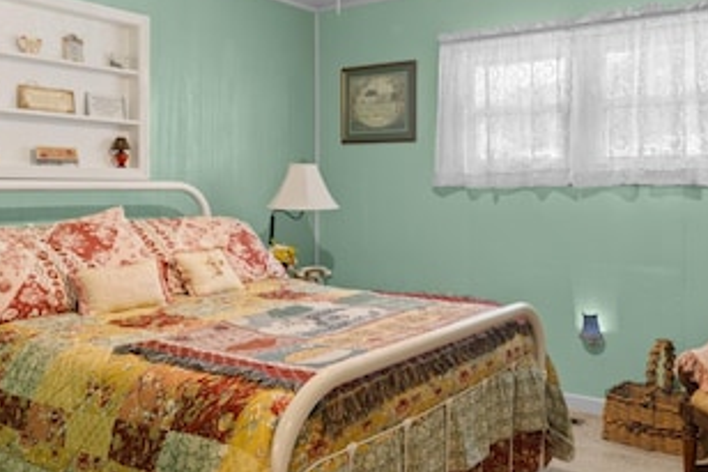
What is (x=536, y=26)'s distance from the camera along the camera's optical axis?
4186mm

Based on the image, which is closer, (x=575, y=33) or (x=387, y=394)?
(x=387, y=394)

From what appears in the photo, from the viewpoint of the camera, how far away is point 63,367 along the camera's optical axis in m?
2.32

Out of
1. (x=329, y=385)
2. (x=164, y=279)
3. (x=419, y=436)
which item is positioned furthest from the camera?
(x=164, y=279)

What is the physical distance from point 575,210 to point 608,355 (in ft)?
2.98

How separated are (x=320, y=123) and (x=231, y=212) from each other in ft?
3.55

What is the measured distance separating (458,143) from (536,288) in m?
1.11

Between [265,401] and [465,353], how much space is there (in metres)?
0.91

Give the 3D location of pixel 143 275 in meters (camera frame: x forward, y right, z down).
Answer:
(3.23, -0.92, 0.17)

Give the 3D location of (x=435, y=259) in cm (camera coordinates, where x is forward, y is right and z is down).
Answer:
(479, 59, 15)

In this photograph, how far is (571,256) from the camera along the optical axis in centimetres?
419

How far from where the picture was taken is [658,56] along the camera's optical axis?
3755 mm

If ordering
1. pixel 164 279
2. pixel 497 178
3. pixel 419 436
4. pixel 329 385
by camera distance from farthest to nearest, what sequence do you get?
pixel 497 178
pixel 164 279
pixel 419 436
pixel 329 385

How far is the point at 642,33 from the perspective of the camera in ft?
12.5

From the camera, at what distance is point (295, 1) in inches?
202

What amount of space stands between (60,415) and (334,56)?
3.67m

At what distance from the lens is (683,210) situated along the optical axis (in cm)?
373

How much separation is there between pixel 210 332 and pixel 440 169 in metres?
2.49

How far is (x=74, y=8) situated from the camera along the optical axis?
3.90 metres

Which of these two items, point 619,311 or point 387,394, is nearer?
point 387,394

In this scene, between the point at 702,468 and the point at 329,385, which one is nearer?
the point at 329,385

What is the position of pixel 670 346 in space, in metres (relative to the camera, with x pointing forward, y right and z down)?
(3.69, 1.78, 0.62)

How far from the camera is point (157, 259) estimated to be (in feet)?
11.7
